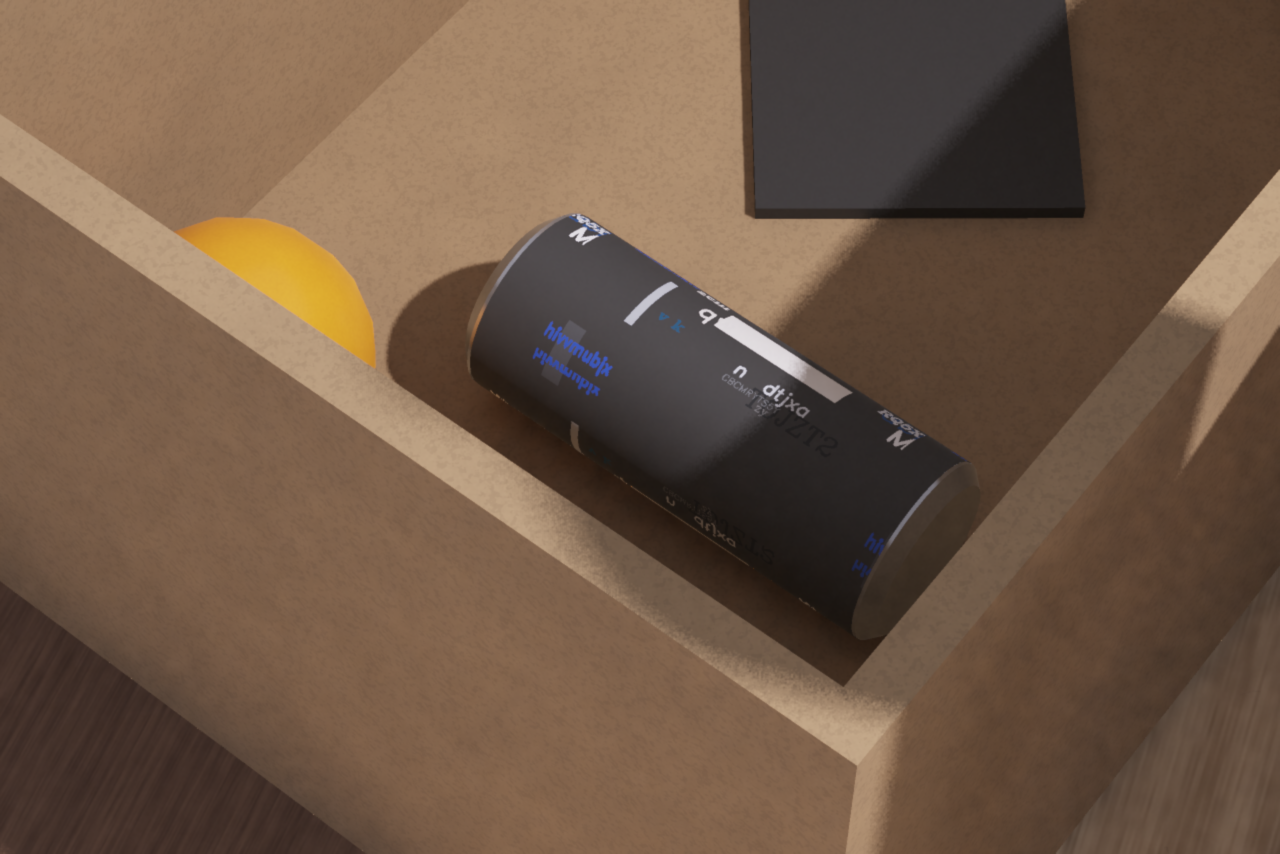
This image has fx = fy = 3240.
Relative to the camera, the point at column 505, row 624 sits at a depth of 64.1 cm.
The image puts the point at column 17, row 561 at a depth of 82.8 cm.
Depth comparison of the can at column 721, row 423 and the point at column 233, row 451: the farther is the can at column 721, row 423.
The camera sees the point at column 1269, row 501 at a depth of 78.6 cm.
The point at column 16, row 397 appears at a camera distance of 73.7 cm.
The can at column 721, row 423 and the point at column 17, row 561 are 18.4 cm apart.
